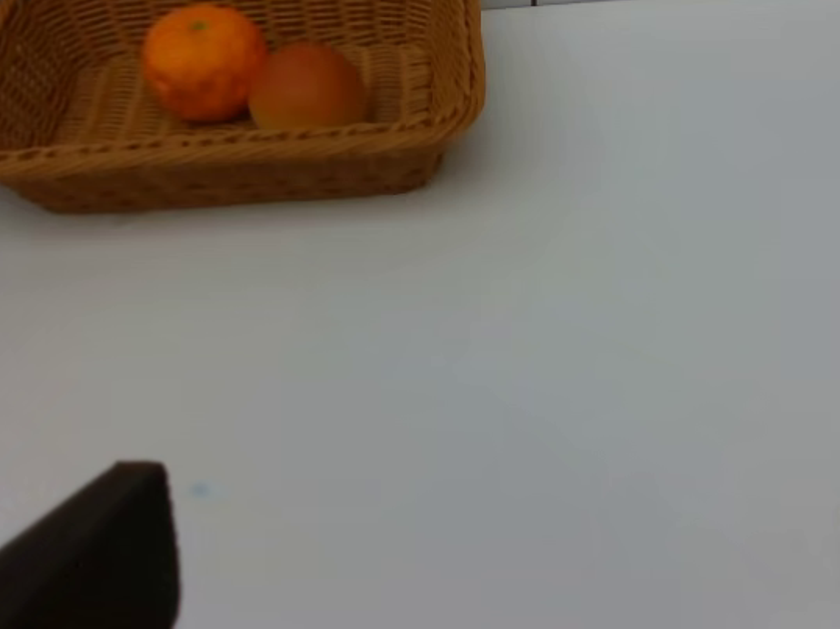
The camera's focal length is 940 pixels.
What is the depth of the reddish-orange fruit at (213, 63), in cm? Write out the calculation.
Physical size ≈ 6.8 cm
Opposite edges: (142, 63), (263, 63)
Apparent size = 263 - 142 = 121 px
Distance from the camera = focal length × physical size / apparent size = 940 × 6.8 / 121 = 52.8 cm
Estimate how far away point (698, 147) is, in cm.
56.3
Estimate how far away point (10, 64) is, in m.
0.568
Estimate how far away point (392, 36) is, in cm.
63.8
